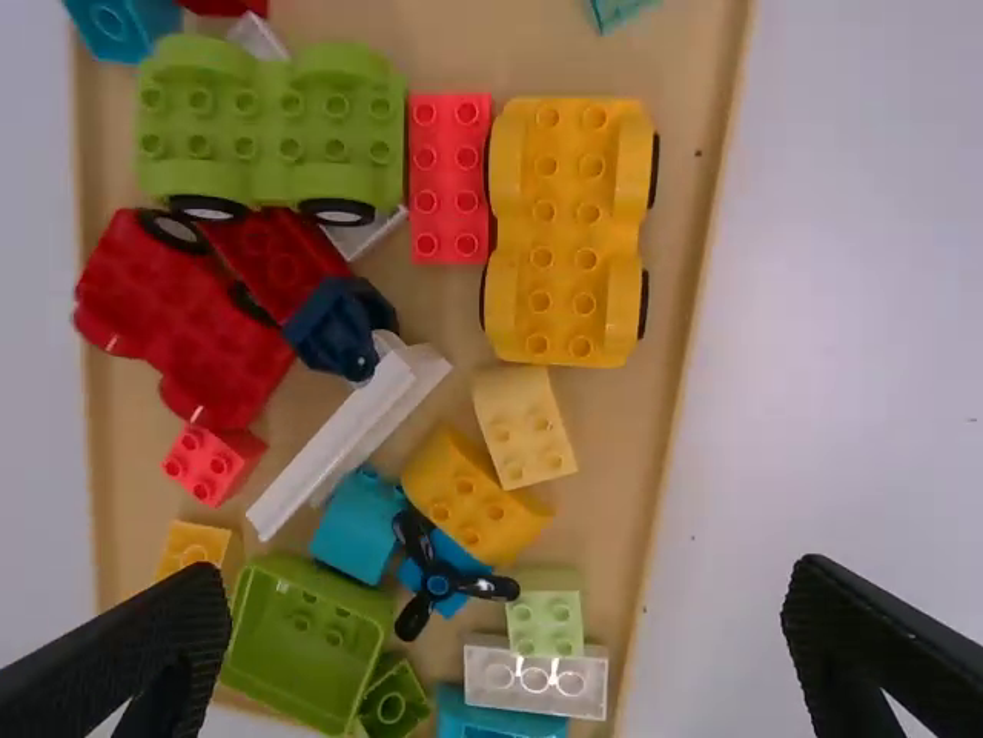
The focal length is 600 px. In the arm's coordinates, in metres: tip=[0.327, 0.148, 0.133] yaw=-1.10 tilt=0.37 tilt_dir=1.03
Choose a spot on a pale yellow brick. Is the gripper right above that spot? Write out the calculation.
Pale yellow brick: at (522, 428)
Spot straight below the gripper: (584, 400)
Offset right in the image ~ -0.022 m
Offset up in the image ~ -0.008 m
Image right, in the arm's axes = (cos(yaw), sin(yaw)) = (cos(-1.10), sin(-1.10)) = (0.454, -0.891)
Image up, in the arm's axes = (-sin(yaw), cos(yaw)) = (0.891, 0.454)
Move = offset right * image right + offset up * image up = -0.022 * (0.454, -0.891) + (-0.008) * (0.891, 0.454) = (-0.017, 0.016) m
Goal = tip + move = (0.327, 0.148) + (-0.017, 0.016) = (0.310, 0.164) m
Length of the move = sqrt((-0.017)**2 + 0.016**2) = 0.023 m
Lined up (within 0.02 m)? 0.023 >= 0.02, so no
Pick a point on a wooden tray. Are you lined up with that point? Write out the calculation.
Wooden tray: at (630, 446)
Spot straight below the gripper: (584, 400)
Offset right in the image ~ 0.019 m
Offset up in the image ~ -0.020 m
Image right, in the arm's axes = (cos(yaw), sin(yaw)) = (cos(-1.10), sin(-1.10)) = (0.454, -0.891)
Image up, in the arm's axes = (-sin(yaw), cos(yaw)) = (0.891, 0.454)
Move = offset right * image right + offset up * image up = 0.019 * (0.454, -0.891) + (-0.020) * (0.891, 0.454) = (-0.009, -0.026) m
Goal = tip + move = (0.327, 0.148) + (-0.009, -0.026) = (0.318, 0.122) m
Length of the move = sqrt((-0.009)**2 + (-0.026)**2) = 0.028 m
Lined up (within 0.02 m)? 0.028 >= 0.02, so no
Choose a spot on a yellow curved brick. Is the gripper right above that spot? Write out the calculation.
Yellow curved brick: at (470, 500)
Spot straight below the gripper: (584, 400)
Offset right in the image ~ -0.045 m
Offset up in the image ~ -0.039 m
Image right, in the arm's axes = (cos(yaw), sin(yaw)) = (cos(-1.10), sin(-1.10)) = (0.454, -0.891)
Image up, in the arm's axes = (-sin(yaw), cos(yaw)) = (0.891, 0.454)
Move = offset right * image right + offset up * image up = -0.045 * (0.454, -0.891) + (-0.039) * (0.891, 0.454) = (-0.055, 0.022) m
Goal = tip + move = (0.327, 0.148) + (-0.055, 0.022) = (0.272, 0.170) m
Length of the move = sqrt((-0.055)**2 + 0.022**2) = 0.059 m
Lined up (within 0.02 m)? 0.059 >= 0.02, so no
